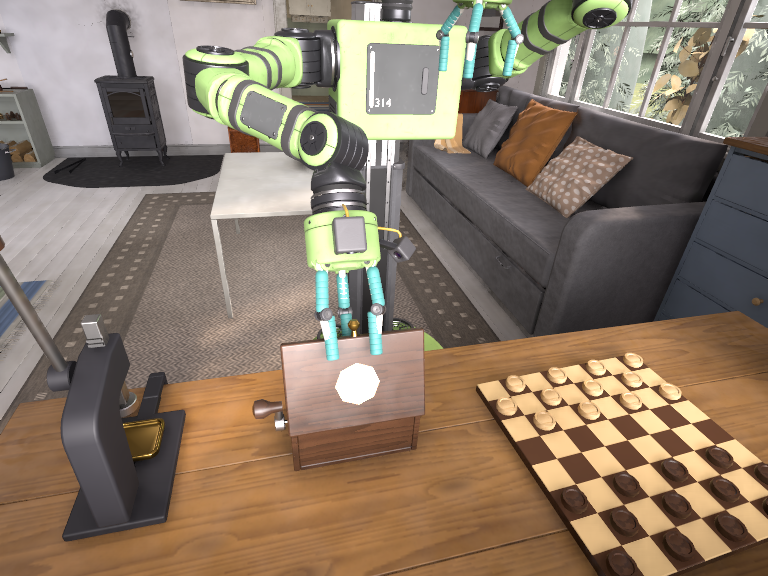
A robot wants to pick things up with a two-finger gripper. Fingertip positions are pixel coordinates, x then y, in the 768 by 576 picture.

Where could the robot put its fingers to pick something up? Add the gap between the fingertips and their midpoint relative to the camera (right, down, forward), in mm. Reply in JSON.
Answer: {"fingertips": [[699, 475], [748, 507]], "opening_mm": 52, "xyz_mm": [408, 245, 524]}

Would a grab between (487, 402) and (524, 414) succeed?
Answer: Yes

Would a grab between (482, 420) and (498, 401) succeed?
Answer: No

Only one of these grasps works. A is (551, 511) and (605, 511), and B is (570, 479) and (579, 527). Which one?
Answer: B

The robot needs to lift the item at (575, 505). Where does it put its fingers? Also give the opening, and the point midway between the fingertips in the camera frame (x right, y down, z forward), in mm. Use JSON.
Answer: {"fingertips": [[550, 488], [595, 515]], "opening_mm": 52, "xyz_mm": [218, 248, 503]}

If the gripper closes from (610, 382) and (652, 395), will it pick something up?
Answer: No

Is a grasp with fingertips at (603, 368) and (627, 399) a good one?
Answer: No

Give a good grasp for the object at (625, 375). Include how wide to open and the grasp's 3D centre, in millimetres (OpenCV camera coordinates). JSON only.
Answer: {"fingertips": [[614, 373], [648, 388]], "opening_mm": 50, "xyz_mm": [390, 147, 685]}

